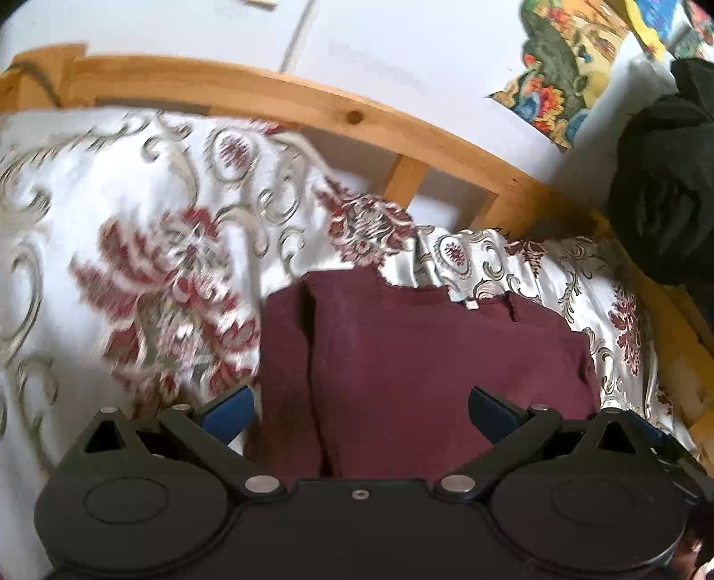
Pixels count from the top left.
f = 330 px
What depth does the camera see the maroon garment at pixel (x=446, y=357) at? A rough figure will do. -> approx. 331 mm
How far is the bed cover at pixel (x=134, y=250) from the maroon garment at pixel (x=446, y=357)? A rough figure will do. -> approx. 297 mm
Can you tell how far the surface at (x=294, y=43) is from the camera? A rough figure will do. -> approx. 333 mm
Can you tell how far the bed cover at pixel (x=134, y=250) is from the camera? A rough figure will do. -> approx. 191 mm
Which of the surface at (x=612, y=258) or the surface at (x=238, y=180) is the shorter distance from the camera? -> the surface at (x=238, y=180)
